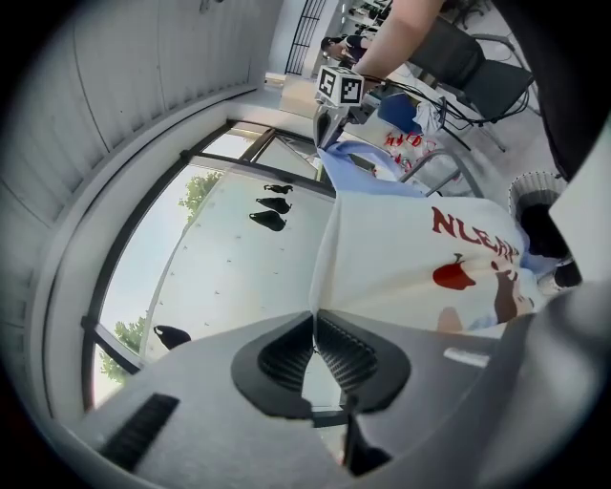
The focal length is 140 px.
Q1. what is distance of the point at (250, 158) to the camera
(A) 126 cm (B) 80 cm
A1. A

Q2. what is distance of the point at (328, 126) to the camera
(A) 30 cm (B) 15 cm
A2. A

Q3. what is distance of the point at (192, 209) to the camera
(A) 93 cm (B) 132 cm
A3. A

